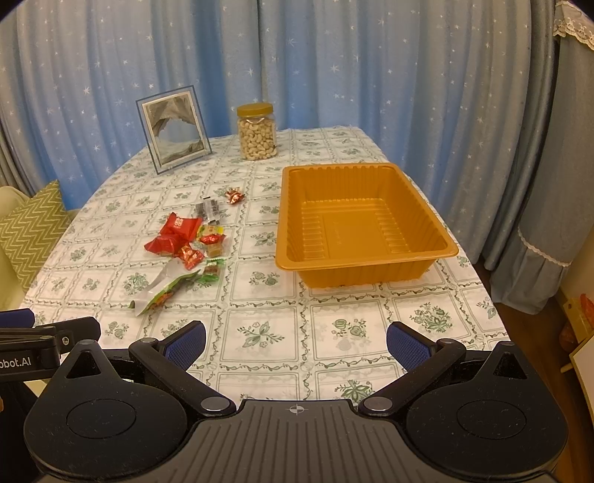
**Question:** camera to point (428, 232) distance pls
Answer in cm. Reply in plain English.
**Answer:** It's roughly 34.1 cm from the lens.

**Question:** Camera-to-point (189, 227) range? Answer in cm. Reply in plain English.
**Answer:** 44.6 cm or so.

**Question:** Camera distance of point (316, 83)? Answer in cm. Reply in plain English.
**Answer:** The camera is 84.0 cm from point (316, 83).

